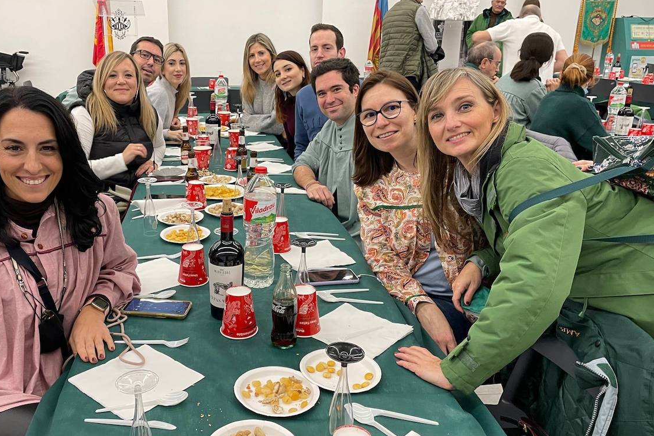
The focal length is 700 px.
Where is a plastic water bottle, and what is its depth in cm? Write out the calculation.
Pixel: (258, 229)
Opposite edges: (257, 287), (260, 166)
Size in the image = √((260 − 257)² + (287 − 166)²) = 121 px
True size ≈ 33.4 cm
Distance from the camera = focal length × true size ÷ size in the image = 700 × 33.4 ÷ 121 = 193.2 cm
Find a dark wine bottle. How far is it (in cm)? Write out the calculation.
Pixel: (225, 262)
Opposite edges: (219, 318), (230, 201)
Size in the image = √((230 − 219)² + (318 − 201)²) = 118 px
True size ≈ 27.4 cm
Distance from the camera = focal length × true size ÷ size in the image = 700 × 27.4 ÷ 118 = 162.5 cm
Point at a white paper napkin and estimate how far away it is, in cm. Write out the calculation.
Pixel: (116, 367)
Opposite edges: (74, 385), (201, 374)
Size in the image = √((201 − 74)² + (385 − 374)²) = 127 px
True size ≈ 25.9 cm
Distance from the camera = focal length × true size ÷ size in the image = 700 × 25.9 ÷ 127 = 142.8 cm
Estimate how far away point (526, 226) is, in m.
1.438
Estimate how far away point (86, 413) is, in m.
1.319
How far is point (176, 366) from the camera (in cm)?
144.9
